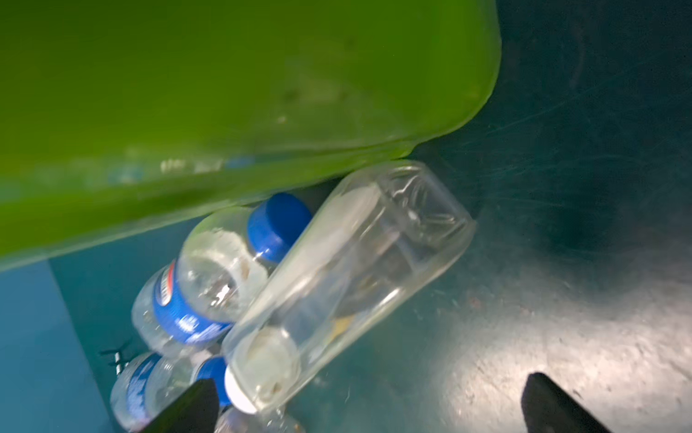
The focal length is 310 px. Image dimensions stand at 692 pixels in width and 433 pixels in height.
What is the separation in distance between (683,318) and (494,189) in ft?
0.25

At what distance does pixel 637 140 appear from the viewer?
0.333 ft

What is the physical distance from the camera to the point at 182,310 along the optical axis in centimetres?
18.1

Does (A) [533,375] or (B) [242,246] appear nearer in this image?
(A) [533,375]

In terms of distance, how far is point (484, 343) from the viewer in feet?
0.47

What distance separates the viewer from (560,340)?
12.5 centimetres

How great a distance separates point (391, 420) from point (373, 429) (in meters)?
0.02

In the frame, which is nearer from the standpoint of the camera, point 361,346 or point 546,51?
point 546,51

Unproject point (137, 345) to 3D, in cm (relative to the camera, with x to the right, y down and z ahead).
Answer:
(-25.0, 14.6, 38.5)

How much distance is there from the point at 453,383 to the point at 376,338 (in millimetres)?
46

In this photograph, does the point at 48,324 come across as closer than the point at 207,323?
No

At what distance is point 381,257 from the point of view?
0.11 m

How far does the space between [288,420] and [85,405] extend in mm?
523

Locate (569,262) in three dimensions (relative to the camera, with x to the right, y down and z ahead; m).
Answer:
(0.089, 0.017, 0.119)

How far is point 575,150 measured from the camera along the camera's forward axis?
0.11 metres

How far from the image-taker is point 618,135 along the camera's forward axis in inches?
4.10

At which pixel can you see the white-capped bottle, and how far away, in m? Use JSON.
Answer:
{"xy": [347, 286], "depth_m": 0.114}

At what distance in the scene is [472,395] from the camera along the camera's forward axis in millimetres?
151
